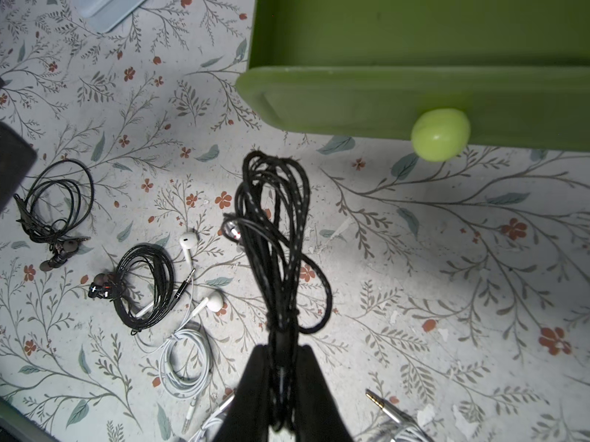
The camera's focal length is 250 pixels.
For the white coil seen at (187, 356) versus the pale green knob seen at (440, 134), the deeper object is the white coil.
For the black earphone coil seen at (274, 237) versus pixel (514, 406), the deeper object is pixel (514, 406).
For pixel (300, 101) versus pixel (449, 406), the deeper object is pixel (449, 406).
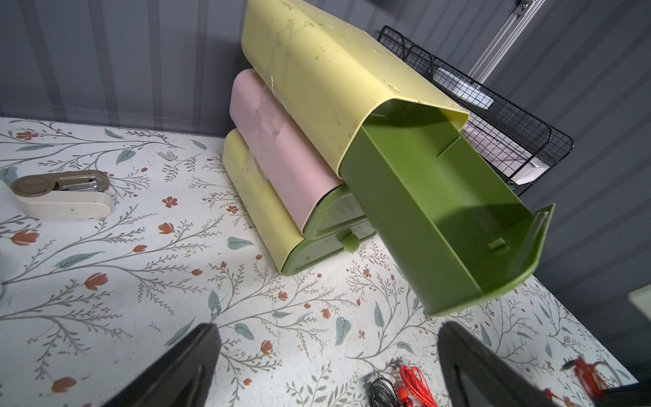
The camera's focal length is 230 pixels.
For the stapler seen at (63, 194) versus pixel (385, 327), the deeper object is pixel (385, 327).
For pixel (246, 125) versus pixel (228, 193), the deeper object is pixel (228, 193).
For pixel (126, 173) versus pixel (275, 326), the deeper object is pixel (126, 173).
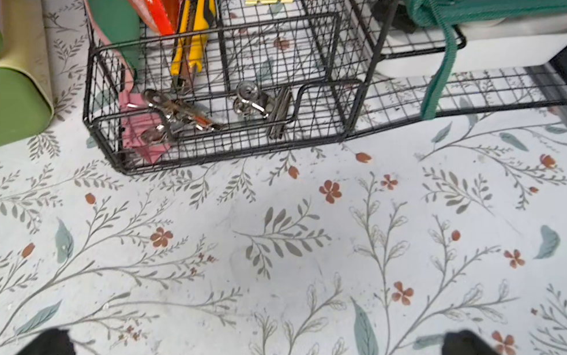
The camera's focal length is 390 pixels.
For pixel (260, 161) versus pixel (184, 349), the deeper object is pixel (260, 161).
